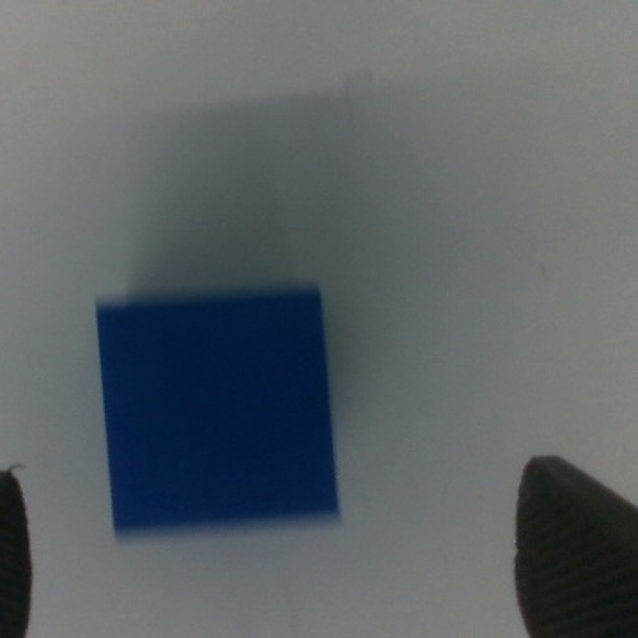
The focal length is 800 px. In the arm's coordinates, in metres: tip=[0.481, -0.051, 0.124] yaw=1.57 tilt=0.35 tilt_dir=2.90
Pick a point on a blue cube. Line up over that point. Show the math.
Blue cube: pixel (217, 412)
Where the gripper would land: (240, 451)
Offset right in the image ≈ -0.005 m
Offset up in the image ≈ 0.009 m
Image right, in the arm's axes = (cos(yaw), sin(yaw)) = (cos(1.57), sin(1.57)) = (0.001, 1.000)
Image up, in the arm's axes = (-sin(yaw), cos(yaw)) = (-1.000, 0.001)
Move = offset right · image right + offset up · image up = -0.005 · (0.001, 1.000) + 0.009 · (-1.000, 0.001) = (-0.009, -0.005) m
New position = tip + move = (0.481, -0.051) + (-0.009, -0.005) = (0.472, -0.056) m
Distance to move = √((-0.009)² + (-0.005)²) = 0.010 m
Lined up before moving (within 0.02 m)? 0.010 < 0.02, so yes
